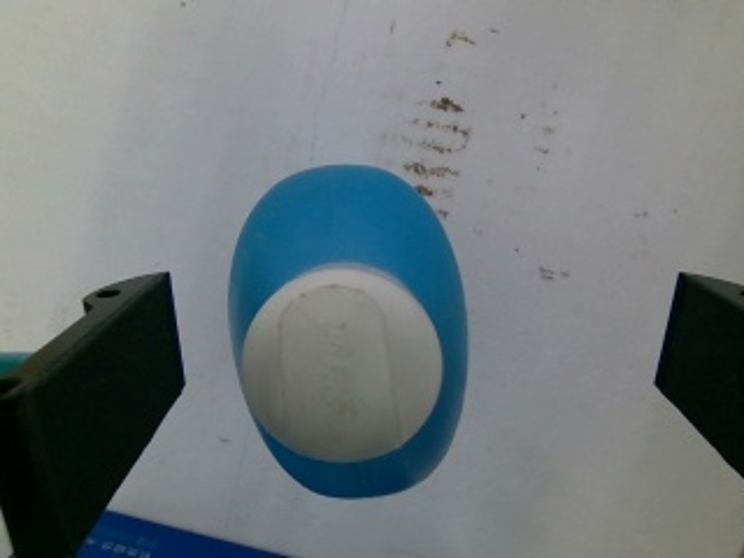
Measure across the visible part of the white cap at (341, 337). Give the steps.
True size: about 3.1 cm
Edges: (341, 268), (341, 461)
Apparent size = 461 - 268 = 193 px
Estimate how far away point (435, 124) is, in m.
0.259
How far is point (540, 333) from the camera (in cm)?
27.5
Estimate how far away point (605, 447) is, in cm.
28.5
